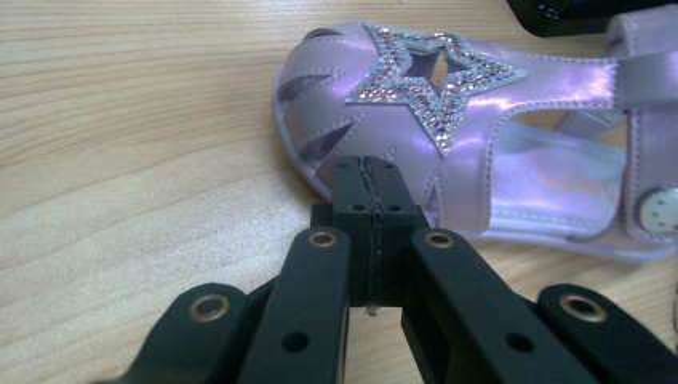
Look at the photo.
Along the camera's viewing axis, the spot at pixel (323, 197) is 12.9 centimeters out.
The depth of the spot at pixel (165, 333) is 5.4 centimeters.
The spot at pixel (323, 197) and the spot at pixel (53, 197) sit about 8.8 centimeters from each other.
The 3D distance between the spot at pixel (104, 160) and the spot at pixel (165, 333) comes to 8.9 centimeters.
By my estimate, the spot at pixel (53, 197) is 11.0 centimeters from the camera.
The distance between the lens and the spot at pixel (104, 160) is 11.8 centimeters.
The spot at pixel (557, 264) sits 14.5 centimeters from the camera.
